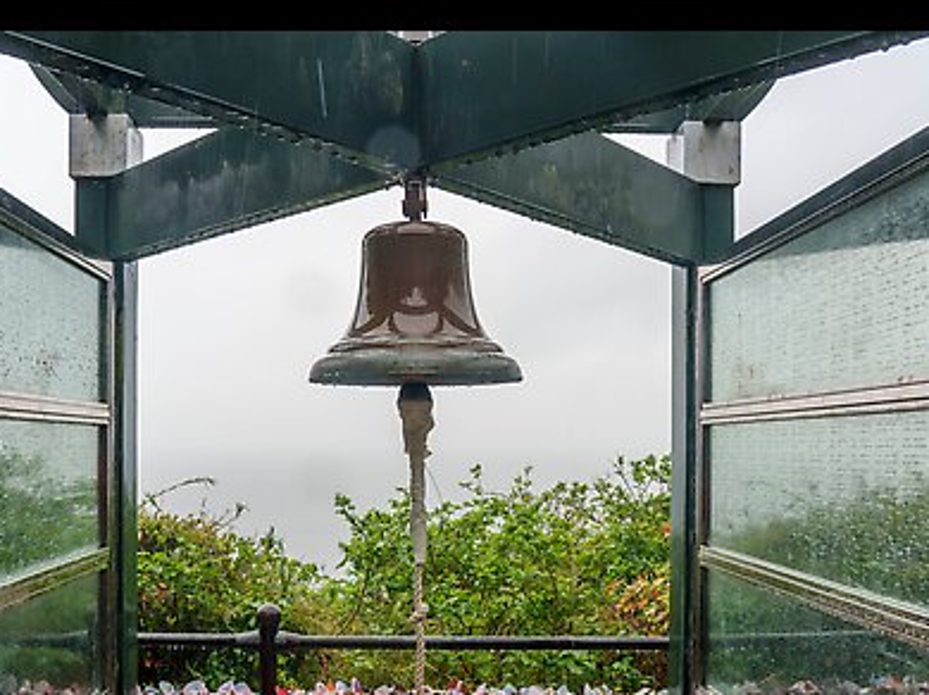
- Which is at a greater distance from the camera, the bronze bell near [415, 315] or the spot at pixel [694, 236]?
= spot at pixel [694, 236]
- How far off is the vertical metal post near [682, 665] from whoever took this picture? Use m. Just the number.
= 3.37
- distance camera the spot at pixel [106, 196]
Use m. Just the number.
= 3.25
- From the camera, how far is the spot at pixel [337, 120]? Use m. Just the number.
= 2.50
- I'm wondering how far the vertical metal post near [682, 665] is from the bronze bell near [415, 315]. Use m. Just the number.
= 1.24
